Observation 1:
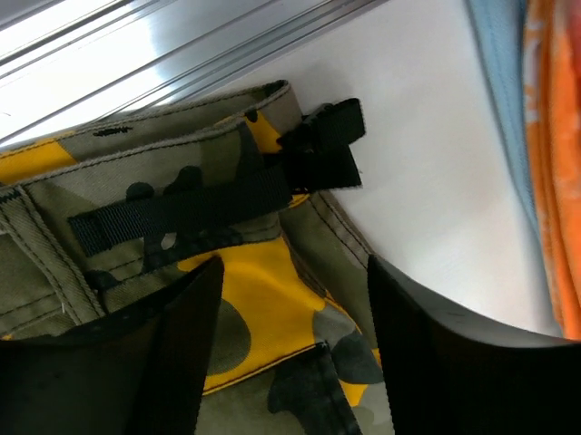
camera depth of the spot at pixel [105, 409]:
6.2 centimeters
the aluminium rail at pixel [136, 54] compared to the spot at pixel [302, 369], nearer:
The aluminium rail at pixel [136, 54]
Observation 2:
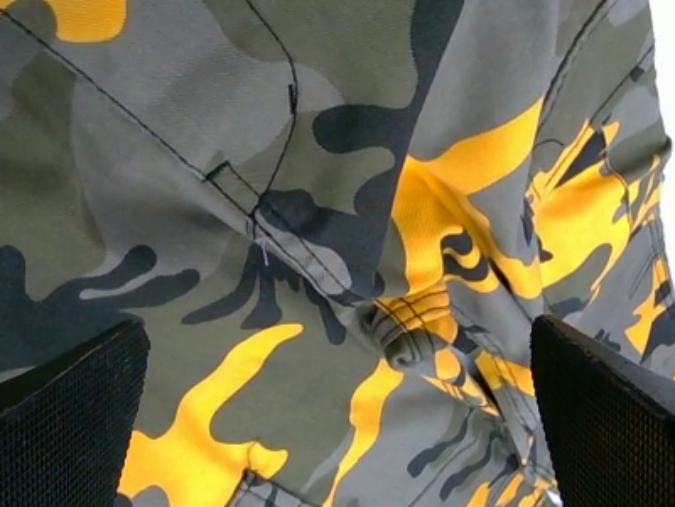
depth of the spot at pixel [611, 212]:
38.2 centimeters
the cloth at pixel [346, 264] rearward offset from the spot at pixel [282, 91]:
3.9 centimeters
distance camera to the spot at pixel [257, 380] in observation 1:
15.2 centimeters
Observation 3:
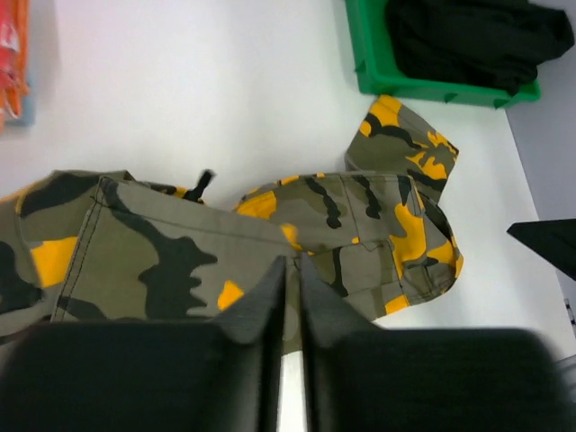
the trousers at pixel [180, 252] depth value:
35.1 centimeters
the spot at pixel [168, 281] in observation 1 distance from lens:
13.3 centimeters
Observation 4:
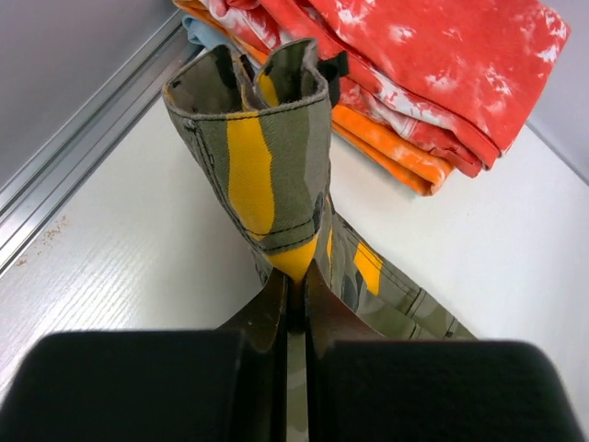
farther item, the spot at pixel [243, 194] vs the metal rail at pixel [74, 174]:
The metal rail at pixel [74, 174]
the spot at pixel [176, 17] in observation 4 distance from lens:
36.3 centimeters
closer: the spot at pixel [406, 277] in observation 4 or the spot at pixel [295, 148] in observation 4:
The spot at pixel [295, 148] in observation 4
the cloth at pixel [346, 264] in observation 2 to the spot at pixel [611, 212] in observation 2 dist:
21.3 centimeters
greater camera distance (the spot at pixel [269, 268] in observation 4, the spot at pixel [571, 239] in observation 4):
The spot at pixel [571, 239] in observation 4
